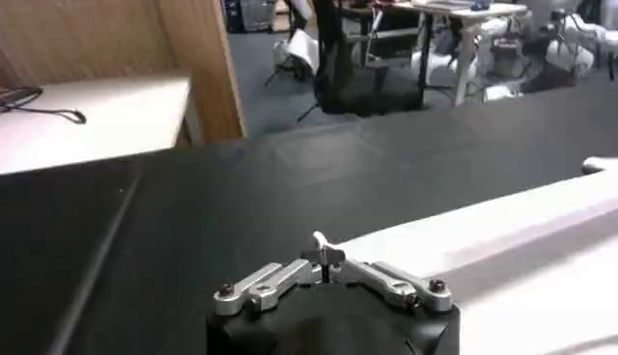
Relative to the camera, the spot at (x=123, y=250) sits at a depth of 36.9 centimetres.
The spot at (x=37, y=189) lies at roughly 49.1 centimetres from the camera.
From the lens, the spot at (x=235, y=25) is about 598.2 centimetres away.
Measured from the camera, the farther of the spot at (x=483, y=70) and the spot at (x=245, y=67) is the spot at (x=245, y=67).
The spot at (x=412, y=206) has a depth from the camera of 39.7 centimetres.
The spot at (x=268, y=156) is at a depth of 52.2 centimetres.
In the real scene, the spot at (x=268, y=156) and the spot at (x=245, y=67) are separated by 391.5 centimetres, point to point.
